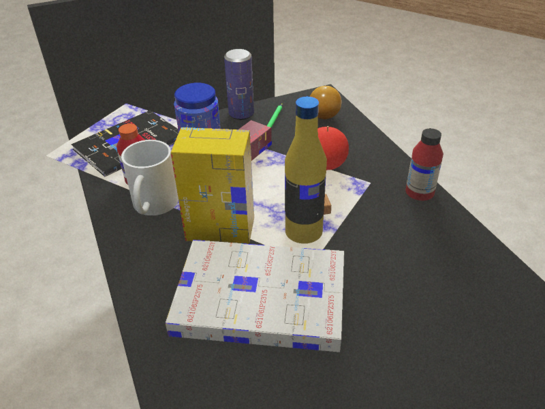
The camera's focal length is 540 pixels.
depth of the mug at pixel (150, 178)
In camera coordinates, the mug at pixel (150, 178) has a depth of 33.4 inches.
Where along the depth axis is point (405, 388), counting from the camera?
The depth at point (405, 388) is 25.6 inches.
Is the bottle at pixel (425, 165) more than 20 inches from where the picture was taken?
Yep
I need to know if the ball at pixel (327, 101) is closer than 90 inches to the camera.
Yep
Say which is more distant from the camera: point (108, 132) or point (180, 96).
Of point (108, 132) and point (180, 96), the one sitting further away is point (108, 132).
I want to know how far the can at pixel (239, 84) is from the ball at pixel (327, 101).
Between the can at pixel (239, 84) and the ball at pixel (327, 101), the distance is 6.9 inches.
In terms of distance from the camera, does point (507, 269) exceed point (279, 155)?
Nope
